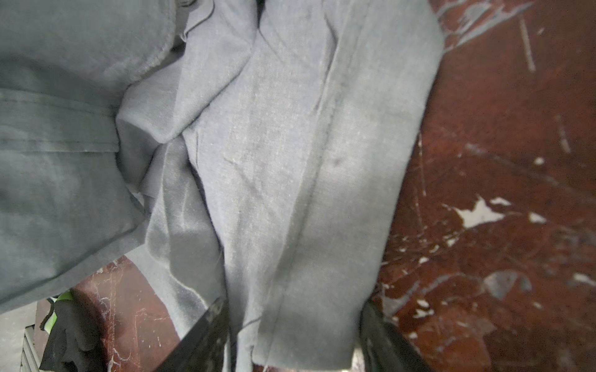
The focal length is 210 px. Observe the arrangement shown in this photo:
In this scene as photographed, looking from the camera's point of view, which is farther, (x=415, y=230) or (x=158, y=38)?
(x=158, y=38)

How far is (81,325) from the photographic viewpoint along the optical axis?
0.254 metres

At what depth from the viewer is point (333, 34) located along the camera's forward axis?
90 millimetres

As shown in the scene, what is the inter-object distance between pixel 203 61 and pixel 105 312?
31.1 centimetres

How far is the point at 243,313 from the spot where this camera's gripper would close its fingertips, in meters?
0.032

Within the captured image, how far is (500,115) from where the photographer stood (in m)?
0.077

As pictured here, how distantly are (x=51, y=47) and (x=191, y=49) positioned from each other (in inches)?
3.13

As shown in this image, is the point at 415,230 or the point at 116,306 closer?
the point at 415,230

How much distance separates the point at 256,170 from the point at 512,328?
0.377ft

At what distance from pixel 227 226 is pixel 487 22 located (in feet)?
0.466

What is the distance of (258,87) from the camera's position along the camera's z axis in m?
0.109

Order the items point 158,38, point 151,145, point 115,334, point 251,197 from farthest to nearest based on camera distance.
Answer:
point 115,334, point 151,145, point 158,38, point 251,197

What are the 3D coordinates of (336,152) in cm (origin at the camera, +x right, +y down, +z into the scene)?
(1.9, -1.3, 8.6)

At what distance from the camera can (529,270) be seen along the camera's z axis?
7.0cm

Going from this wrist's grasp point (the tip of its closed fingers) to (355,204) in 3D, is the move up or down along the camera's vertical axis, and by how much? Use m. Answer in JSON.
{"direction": "up", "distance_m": 0.044}

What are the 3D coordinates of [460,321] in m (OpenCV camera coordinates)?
(0.064, 0.047, 0.079)

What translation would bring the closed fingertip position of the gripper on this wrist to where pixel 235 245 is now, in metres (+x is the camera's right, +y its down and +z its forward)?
(-0.029, -0.021, 0.022)

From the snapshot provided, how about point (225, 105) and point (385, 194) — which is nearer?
point (385, 194)

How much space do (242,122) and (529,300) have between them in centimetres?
13.3

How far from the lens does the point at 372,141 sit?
0.279ft

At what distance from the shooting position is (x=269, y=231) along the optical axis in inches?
4.20

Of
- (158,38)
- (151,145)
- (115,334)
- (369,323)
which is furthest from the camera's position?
(115,334)

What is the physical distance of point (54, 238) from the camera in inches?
5.28

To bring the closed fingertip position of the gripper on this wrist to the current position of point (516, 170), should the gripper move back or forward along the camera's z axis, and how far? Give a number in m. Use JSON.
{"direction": "back", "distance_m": 0.021}

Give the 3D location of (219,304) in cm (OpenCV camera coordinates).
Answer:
(-2.9, 4.5, 8.6)

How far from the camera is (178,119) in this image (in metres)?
0.140

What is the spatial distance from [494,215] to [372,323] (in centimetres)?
5.8
